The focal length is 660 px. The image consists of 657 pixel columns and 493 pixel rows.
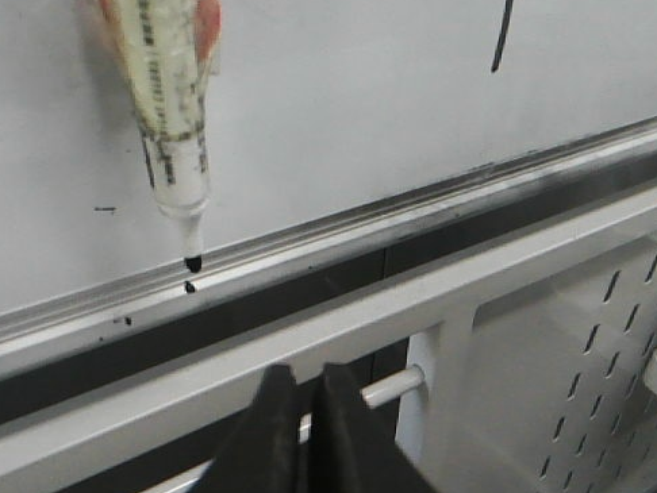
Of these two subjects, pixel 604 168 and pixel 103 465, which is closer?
pixel 103 465

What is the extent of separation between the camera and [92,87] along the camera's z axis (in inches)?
6.26

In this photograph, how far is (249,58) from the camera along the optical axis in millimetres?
179

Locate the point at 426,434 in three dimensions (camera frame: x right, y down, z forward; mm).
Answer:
(49, 95, 344)

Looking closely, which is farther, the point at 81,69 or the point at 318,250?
the point at 318,250

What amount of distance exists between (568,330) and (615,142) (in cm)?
13.8

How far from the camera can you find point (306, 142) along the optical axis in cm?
20.5

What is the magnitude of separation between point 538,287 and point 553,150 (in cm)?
9.1

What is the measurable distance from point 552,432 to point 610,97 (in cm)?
27.3

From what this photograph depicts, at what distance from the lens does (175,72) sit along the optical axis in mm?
143

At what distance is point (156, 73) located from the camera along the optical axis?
0.142 meters

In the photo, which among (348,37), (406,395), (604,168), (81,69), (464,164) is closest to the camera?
(81,69)

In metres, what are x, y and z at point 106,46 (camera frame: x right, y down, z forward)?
(-0.053, -0.047, 0.156)

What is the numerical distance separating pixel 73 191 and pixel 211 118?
0.135ft

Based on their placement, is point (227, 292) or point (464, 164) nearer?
point (227, 292)

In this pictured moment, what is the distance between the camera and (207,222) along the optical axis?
201 millimetres

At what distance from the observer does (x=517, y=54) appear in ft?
0.777

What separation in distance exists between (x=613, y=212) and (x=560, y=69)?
0.114 m

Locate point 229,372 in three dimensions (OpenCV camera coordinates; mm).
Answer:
(-36, 45, 240)

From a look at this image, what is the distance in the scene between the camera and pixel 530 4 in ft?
0.745

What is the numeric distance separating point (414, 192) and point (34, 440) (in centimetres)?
15.2

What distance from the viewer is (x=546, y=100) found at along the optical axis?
26.0cm

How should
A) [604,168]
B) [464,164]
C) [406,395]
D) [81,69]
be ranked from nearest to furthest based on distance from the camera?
[81,69], [464,164], [604,168], [406,395]
